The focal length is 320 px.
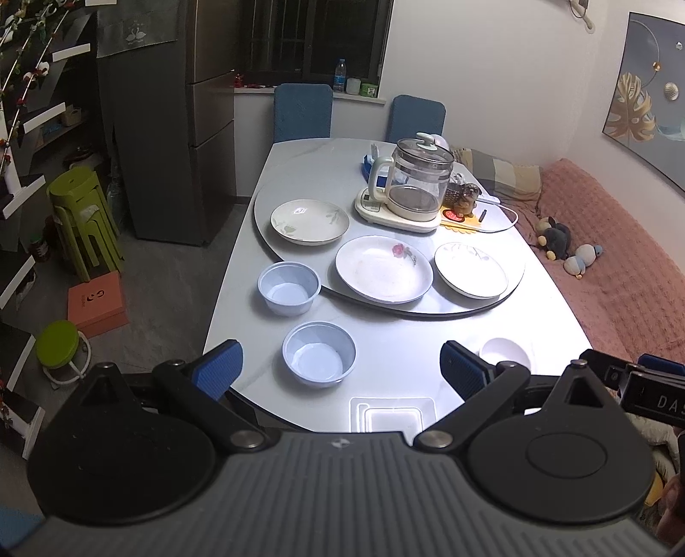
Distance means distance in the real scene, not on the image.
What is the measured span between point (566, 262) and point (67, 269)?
2974 millimetres

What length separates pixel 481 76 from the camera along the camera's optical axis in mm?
1693

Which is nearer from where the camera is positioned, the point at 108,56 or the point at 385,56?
the point at 108,56

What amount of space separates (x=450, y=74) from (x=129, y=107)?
1.93m

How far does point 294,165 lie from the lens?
1.10 metres

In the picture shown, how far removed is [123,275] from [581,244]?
2.77 metres

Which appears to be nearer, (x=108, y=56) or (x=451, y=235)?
(x=451, y=235)

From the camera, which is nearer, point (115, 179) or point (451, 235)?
point (451, 235)

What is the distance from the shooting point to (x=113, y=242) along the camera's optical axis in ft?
4.80

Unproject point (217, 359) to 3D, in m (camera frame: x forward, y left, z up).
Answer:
(0.114, 0.048, -0.035)

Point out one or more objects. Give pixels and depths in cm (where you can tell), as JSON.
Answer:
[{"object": "red flower", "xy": [398, 250], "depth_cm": 71.5}, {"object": "turntable", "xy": [274, 184], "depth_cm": 95.8}, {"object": "table", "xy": [385, 334], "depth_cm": 59.0}, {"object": "white bowl", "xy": [505, 351], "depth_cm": 55.4}, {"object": "grey sprig", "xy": [483, 256], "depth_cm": 74.6}, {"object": "glass kettle", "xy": [418, 182]}]

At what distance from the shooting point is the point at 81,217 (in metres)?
1.19

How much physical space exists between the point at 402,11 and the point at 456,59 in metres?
0.46

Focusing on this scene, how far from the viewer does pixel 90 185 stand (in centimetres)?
121.4

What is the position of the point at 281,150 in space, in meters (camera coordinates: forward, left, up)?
(1.231, 0.241, 0.484)

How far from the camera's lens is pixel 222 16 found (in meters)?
1.23

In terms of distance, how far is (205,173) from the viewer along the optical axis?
1.65 m

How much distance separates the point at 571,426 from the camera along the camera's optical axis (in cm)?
5.3
